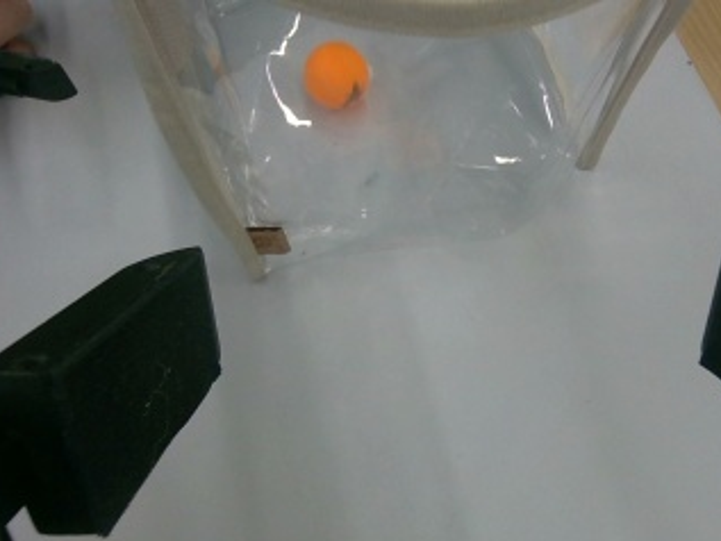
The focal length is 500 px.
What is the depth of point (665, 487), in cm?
27.1
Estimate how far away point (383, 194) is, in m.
0.315
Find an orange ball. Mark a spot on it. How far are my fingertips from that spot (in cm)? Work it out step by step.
Where the fingertips would meet: pixel (463, 301), depth: about 11.2 cm
Orange ball: pixel (335, 64), depth: about 30.7 cm
Forward = object depth - fingertip depth = 30.7 - 11.2 = 19.5 cm
Right of the fingertips: about -6.4 cm
Down from the fingertips: about -13.6 cm
Total distance = sqrt(forward^2 + right^2 + down^2) = sqrt(19.5^2 + (-6.4)^2 + (-13.6)^2) = 24.6 cm
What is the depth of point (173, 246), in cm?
30.0
